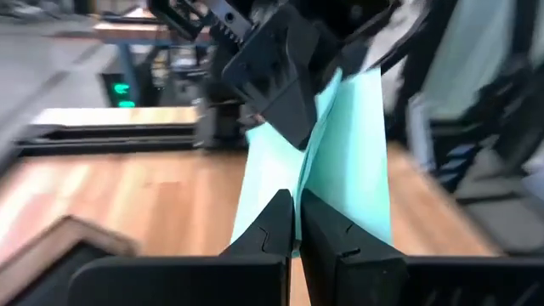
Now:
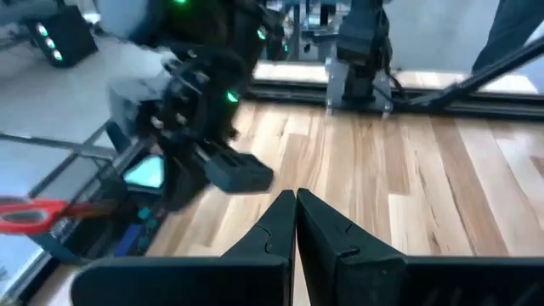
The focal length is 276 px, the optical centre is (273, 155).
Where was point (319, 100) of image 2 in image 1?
[187, 142]
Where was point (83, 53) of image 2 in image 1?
out of view
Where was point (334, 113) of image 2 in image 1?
[205, 154]
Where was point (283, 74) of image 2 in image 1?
[147, 118]
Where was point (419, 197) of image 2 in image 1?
hidden
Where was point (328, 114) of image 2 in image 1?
[199, 156]
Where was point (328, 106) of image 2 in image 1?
[199, 147]
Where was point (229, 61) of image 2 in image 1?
moved
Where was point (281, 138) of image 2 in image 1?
[150, 189]
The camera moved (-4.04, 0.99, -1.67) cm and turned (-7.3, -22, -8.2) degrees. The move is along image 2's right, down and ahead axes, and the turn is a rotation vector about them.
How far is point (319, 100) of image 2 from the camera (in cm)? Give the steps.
In image 1: (187, 142)
Lens distortion: small
Without the rotation = (187, 142) rotated by (7.3, 22, 8.2) degrees = (300, 103)
Parallax in x = 300 - 319 = -19 px
Pixels from centre = 300 - 273 = 27 px
Depth = (focal length × move right - pixels from centre × move ahead) / parallax = (276 × (-4.04) - 27 × (-1.67)) / (-19) = (-1115.04 - (-45.09)) / (-19) = -1069.95 / (-19) = 56.3 cm
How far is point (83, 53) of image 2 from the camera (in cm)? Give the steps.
In image 1: out of view, so can't triangulate
Depth ≈ 283.3 cm
